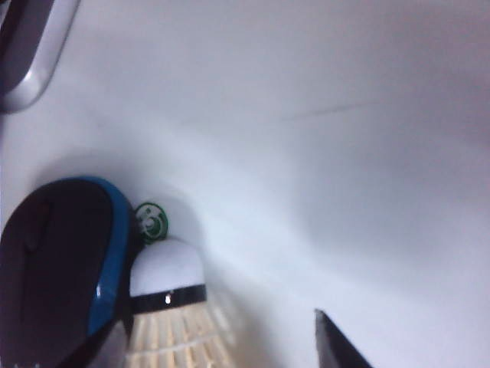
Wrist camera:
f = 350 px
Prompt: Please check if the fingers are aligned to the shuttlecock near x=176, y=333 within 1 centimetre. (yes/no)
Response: No

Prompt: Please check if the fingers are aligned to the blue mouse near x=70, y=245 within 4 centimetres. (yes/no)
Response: No

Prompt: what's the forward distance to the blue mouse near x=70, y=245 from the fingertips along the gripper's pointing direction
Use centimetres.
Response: 3.1 centimetres

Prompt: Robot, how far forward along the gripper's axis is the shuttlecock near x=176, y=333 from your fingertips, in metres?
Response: 0.009 metres

